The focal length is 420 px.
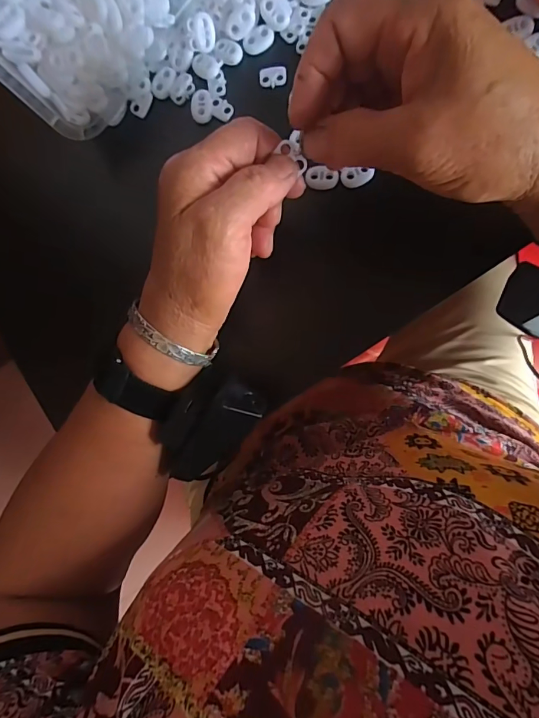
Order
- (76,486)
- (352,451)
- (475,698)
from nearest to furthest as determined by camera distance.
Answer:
(475,698), (76,486), (352,451)

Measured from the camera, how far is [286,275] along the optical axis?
391 millimetres

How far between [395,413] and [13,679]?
28.6cm

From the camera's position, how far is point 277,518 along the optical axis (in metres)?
0.232

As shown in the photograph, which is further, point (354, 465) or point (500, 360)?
point (500, 360)

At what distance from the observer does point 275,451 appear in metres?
0.325

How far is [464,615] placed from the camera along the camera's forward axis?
0.165 meters

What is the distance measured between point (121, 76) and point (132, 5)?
0.040 metres

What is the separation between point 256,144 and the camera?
0.207 m

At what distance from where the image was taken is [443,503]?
20.0 cm

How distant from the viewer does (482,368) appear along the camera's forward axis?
0.454 m

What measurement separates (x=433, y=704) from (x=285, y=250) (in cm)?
32.4

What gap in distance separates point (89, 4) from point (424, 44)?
0.726ft

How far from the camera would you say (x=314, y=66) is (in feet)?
0.585

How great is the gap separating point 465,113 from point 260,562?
0.216 metres

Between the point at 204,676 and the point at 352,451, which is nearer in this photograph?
the point at 204,676

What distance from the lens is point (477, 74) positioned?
6.02 inches

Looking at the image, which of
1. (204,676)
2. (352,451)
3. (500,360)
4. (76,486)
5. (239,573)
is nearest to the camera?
(204,676)

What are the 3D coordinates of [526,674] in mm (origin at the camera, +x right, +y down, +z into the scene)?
(87, 107, 141)

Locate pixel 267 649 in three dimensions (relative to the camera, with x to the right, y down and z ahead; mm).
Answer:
(-1, 123, 177)

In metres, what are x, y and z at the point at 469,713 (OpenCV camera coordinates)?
(0.070, 0.124, 0.146)

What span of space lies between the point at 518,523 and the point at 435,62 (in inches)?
7.68

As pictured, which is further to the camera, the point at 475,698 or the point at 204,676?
the point at 204,676
